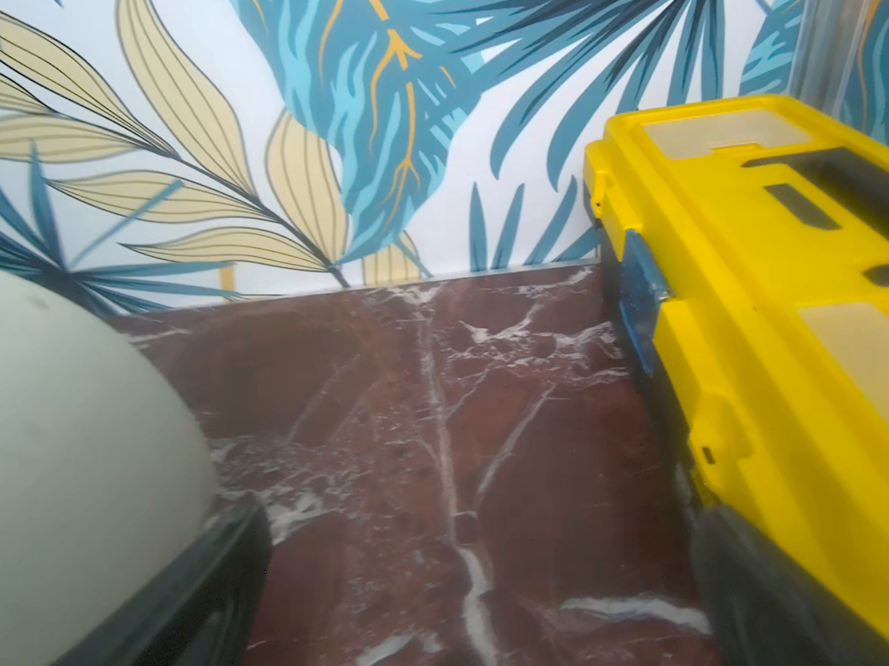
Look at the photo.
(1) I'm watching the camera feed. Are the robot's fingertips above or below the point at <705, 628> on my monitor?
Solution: In the shot, the robot's fingertips are above the point at <705, 628>.
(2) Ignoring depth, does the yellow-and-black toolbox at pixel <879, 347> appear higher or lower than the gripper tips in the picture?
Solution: The yellow-and-black toolbox at pixel <879, 347> is higher in the picture.
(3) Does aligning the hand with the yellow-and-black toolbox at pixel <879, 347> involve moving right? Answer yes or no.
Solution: yes
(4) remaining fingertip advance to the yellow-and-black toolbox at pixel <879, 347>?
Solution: 7.1 cm more.
